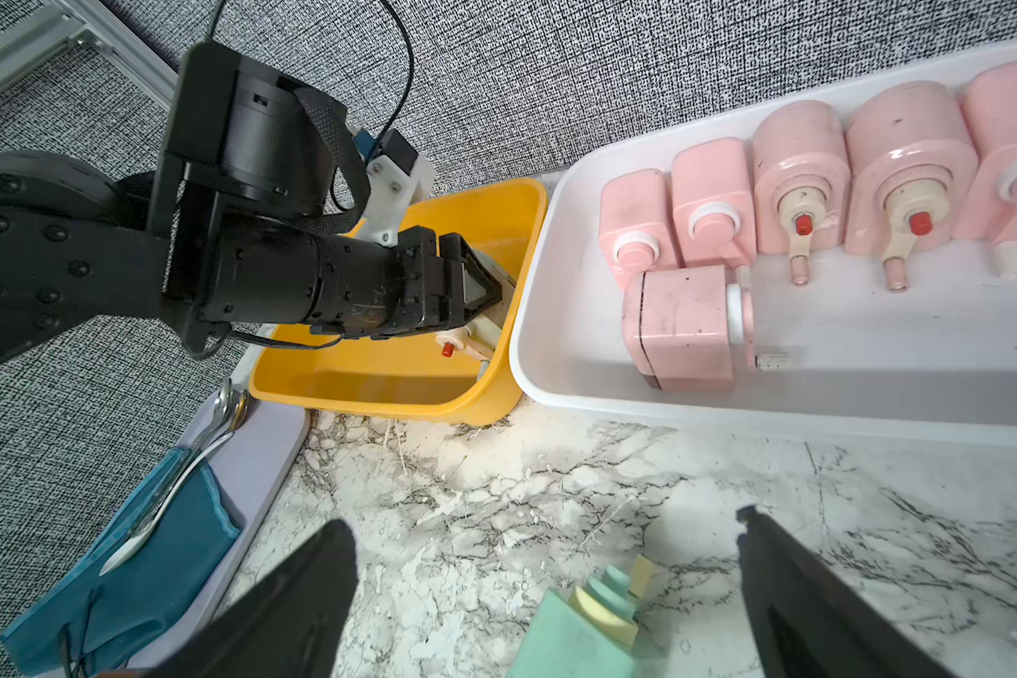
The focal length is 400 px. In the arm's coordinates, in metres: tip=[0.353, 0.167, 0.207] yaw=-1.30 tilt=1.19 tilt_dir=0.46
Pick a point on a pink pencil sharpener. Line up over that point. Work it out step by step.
Pink pencil sharpener: at (687, 308)
Going straight down, the gripper lands at: (689, 618)
Offset right in the image ~ 0.044 m
Offset up in the image ~ 0.139 m
Image right, in the arm's axes = (cos(yaw), sin(yaw)) = (cos(-1.30), sin(-1.30)) = (0.267, -0.964)
Image up, in the arm's axes = (-sin(yaw), cos(yaw)) = (0.964, 0.267)
Move = offset right * image right + offset up * image up = 0.044 * (0.267, -0.964) + 0.139 * (0.964, 0.267) = (0.146, -0.005) m
Target = tip + move = (0.353, 0.167) + (0.146, -0.005) = (0.499, 0.162) m
Distance to move = sqrt(0.146**2 + (-0.005)**2) = 0.146 m
Lined up before the move (within 0.02 m)? 0.146 >= 0.02, so no
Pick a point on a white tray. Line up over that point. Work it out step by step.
White tray: at (974, 357)
Going straight down, the gripper lands at: (689, 618)
Offset right in the image ~ 0.190 m
Offset up in the image ~ 0.113 m
Image right, in the arm's axes = (cos(yaw), sin(yaw)) = (cos(-1.30), sin(-1.30)) = (0.267, -0.964)
Image up, in the arm's axes = (-sin(yaw), cos(yaw)) = (0.964, 0.267)
Move = offset right * image right + offset up * image up = 0.190 * (0.267, -0.964) + 0.113 * (0.964, 0.267) = (0.160, -0.153) m
Target = tip + move = (0.353, 0.167) + (0.160, -0.153) = (0.513, 0.014) m
Distance to move = sqrt(0.160**2 + (-0.153)**2) = 0.221 m
Lined up before the move (within 0.02 m)? 0.221 >= 0.02, so no
